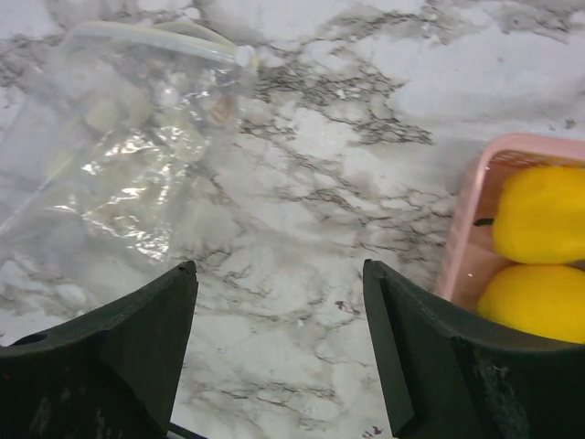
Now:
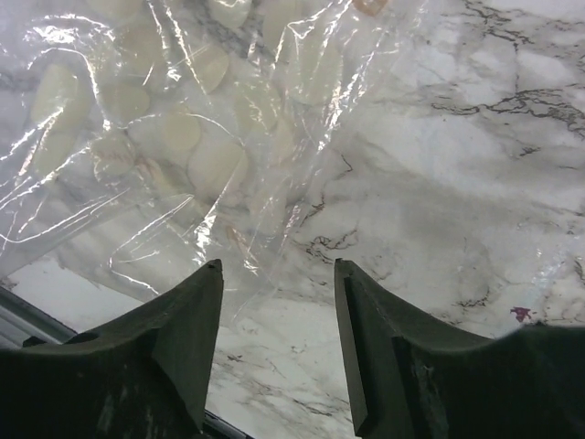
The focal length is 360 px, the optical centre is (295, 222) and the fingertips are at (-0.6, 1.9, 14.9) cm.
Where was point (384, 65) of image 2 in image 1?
[253, 175]
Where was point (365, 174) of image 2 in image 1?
[252, 233]
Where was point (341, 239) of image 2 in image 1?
[242, 271]
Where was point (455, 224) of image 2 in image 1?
[300, 257]
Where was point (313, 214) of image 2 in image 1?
[225, 258]
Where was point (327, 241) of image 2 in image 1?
[235, 274]
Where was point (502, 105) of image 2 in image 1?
[311, 196]
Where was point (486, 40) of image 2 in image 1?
[299, 167]
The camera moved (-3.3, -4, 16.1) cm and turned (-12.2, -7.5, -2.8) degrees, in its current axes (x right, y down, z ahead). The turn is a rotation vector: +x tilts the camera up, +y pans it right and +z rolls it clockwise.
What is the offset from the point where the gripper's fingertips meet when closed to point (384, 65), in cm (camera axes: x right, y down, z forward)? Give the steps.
Same point in image 1: (253, 175)
Lens distortion: small
Corrected for the turn = (253, 175) rotated by (12.2, 7.5, 2.8) degrees = (304, 93)
Disparity in x = 304 - 384 = -80 px
Pixels from centre = 304 - 295 = 9 px
Depth = (focal length * move right - pixels from centre * move ahead) / disparity = (360 * (-3.3) - 9 * 16.1) / (-80) = (-1188 - 144.9) / (-80) = -1332.9 / (-80) = 16.7 cm
Right of the camera = (x - centre x) * depth / focal length = (384 - 295) * 16.7 / 360 = 4.1 cm
Down from the camera = (y - centre y) * depth / focal length = (65 - 222) * 16.7 / 360 = -7.3 cm
From the fingertips = (right, down, depth) - fingertips = (4.1, -7.3, 16.7) - (-0.6, 1.9, 14.9) = (4.7, -9.2, 1.8) cm
Between the fingers? no
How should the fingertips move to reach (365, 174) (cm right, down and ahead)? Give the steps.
Same point in image 1: (252, 233)
Lens distortion: small
Corrected for the turn = (252, 233) rotated by (12.2, 7.5, 2.8) degrees = (301, 155)
Disparity in x = 301 - 365 = -64 px
Pixels from centre = 301 - 295 = 6 px
Depth = (focal length * move right - pixels from centre * move ahead) / disparity = (360 * (-3.3) - 6 * 16.1) / (-64) = (-1188 - 96.6) / (-64) = -1284.6 / (-64) = 20.1 cm
Right of the camera = (x - centre x) * depth / focal length = (365 - 295) * 20.1 / 360 = 3.9 cm
Down from the camera = (y - centre y) * depth / focal length = (174 - 222) * 20.1 / 360 = -2.7 cm
From the fingertips = (right, down, depth) - fingertips = (3.9, -2.7, 20.1) - (-0.6, 1.9, 14.9) = (4.5, -4.6, 5.2) cm
Between the fingers? no
